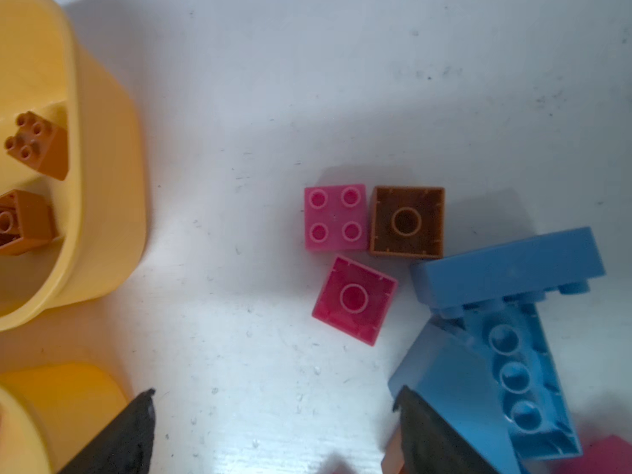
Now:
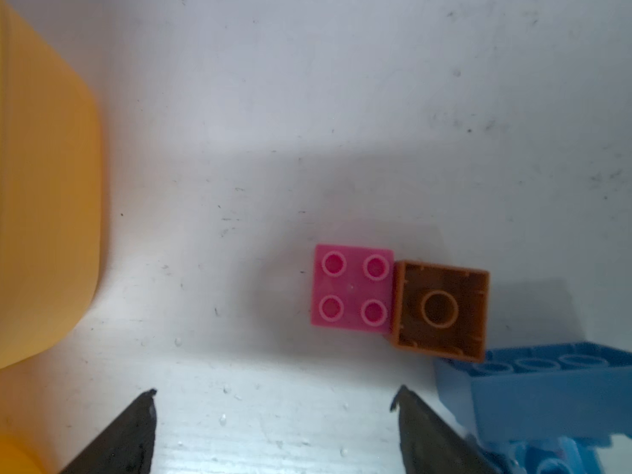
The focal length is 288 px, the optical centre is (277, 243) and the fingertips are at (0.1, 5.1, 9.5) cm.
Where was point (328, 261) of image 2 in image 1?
[313, 198]
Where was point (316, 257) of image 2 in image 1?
[305, 196]
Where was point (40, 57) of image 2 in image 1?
[97, 69]
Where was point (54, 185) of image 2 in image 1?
[113, 158]
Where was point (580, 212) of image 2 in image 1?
[528, 131]
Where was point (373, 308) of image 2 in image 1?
[351, 228]
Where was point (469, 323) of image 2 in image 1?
[430, 230]
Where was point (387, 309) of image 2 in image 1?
[362, 227]
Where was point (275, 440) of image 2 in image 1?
[291, 345]
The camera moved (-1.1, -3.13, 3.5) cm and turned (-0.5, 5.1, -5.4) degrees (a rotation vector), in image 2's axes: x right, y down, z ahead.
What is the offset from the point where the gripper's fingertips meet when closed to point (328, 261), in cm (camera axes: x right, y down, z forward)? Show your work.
In image 1: (313, 198)
Lens distortion: small, but non-square pixels can throw off triangulation
Estimated depth ≈ 11.9 cm
Right of the camera = (x - centre x) · depth / focal length = (328 - 277) · 11.9 / 288 = 2.1 cm
Down from the camera = (y - centre y) · depth / focal length = (261 - 243) · 11.9 / 288 = 0.7 cm
Offset = (right, down, depth) - fingertips = (2.1, 0.7, 11.9) - (0.1, 5.1, 9.5) = (2.0, -4.4, 2.4) cm
Would the fingertips close on that exact spot? no
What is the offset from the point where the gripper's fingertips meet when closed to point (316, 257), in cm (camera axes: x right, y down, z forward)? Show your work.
In image 1: (305, 196)
Lens distortion: small, but non-square pixels can throw off triangulation
Estimated depth ≈ 11.9 cm
Right of the camera = (x - centre x) · depth / focal length = (316 - 277) · 11.9 / 288 = 1.6 cm
Down from the camera = (y - centre y) · depth / focal length = (257 - 243) · 11.9 / 288 = 0.6 cm
Offset = (right, down, depth) - fingertips = (1.6, 0.6, 11.9) - (0.1, 5.1, 9.5) = (1.5, -4.5, 2.4) cm
Would the fingertips close on that exact spot? no
